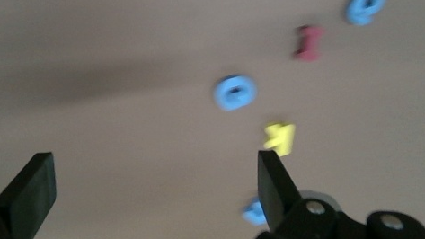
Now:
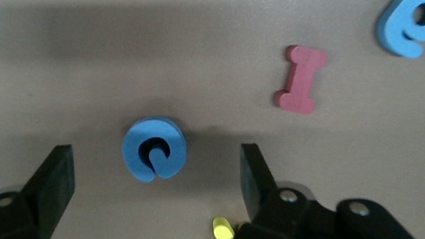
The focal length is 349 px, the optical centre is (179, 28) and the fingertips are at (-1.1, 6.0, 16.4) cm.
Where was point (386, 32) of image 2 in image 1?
[352, 13]
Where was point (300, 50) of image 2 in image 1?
[308, 28]
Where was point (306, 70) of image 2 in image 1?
[312, 38]
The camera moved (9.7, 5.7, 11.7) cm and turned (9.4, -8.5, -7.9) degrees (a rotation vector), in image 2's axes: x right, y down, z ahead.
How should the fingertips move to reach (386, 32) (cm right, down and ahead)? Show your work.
In image 1: (352, 13)
Lens distortion: small
Without the rotation = (352, 13) rotated by (-9.4, 8.5, 7.9) degrees = (421, 102)
Disparity in y = 102 - 32 = 70 px
Pixels from centre = 102 - 28 = 74 px
Depth = (focal length * move down - pixels from centre * move ahead) / disparity = (349 * 5.7 - 74 * 11.7) / 70 = (1989.3 - 865.8) / 70 = 1123.5 / 70 = 16.1 cm
Right of the camera = (x - centre x) * depth / focal length = (386 - 179) * 16.1 / 349 = 9.5 cm
Down from the camera = (y - centre y) * depth / focal length = (32 - 28) * 16.1 / 349 = 0.2 cm
Offset = (right, down, depth) - fingertips = (9.5, 0.2, 16.1) - (-1.1, 6.0, 16.4) = (10.6, -5.8, -0.3) cm
Between the fingers? no
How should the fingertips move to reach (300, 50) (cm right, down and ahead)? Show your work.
In image 1: (308, 28)
Lens distortion: small
Without the rotation = (308, 28) rotated by (-9.4, 8.5, 7.9) degrees = (368, 111)
Disparity in x = 368 - 300 = 68 px
Pixels from centre = 368 - 179 = 189 px
Depth = (focal length * move right - pixels from centre * move ahead) / disparity = (349 * 9.7 - 189 * 11.7) / 68 = (3385.3 - 2211.3) / 68 = 1174 / 68 = 17.3 cm
Right of the camera = (x - centre x) * depth / focal length = (300 - 179) * 17.3 / 349 = 6.0 cm
Down from the camera = (y - centre y) * depth / focal length = (50 - 28) * 17.3 / 349 = 1.1 cm
Offset = (right, down, depth) - fingertips = (6.0, 1.1, 17.3) - (-1.1, 6.0, 16.4) = (7.1, -4.9, 0.9) cm
Between the fingers? no
